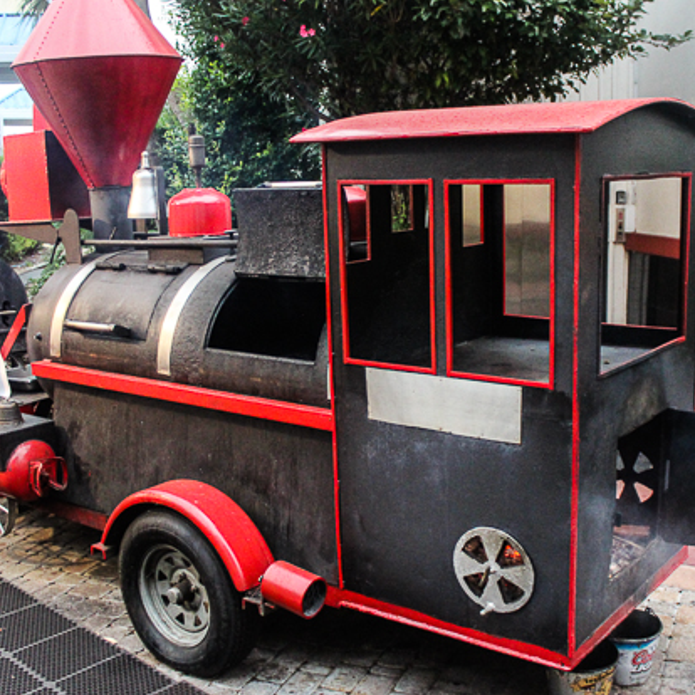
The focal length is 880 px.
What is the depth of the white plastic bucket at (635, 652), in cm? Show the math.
Edges: (644, 607), (621, 686)
Actual size ≈ 37.3 cm
Size in pixels = sqrt((644 - 621)^2 + (686 - 607)^2) = 82 px
Distance from the camera = focal length * actual size / size in pixels = 880 * 37.3 / 82 = 400.3 cm
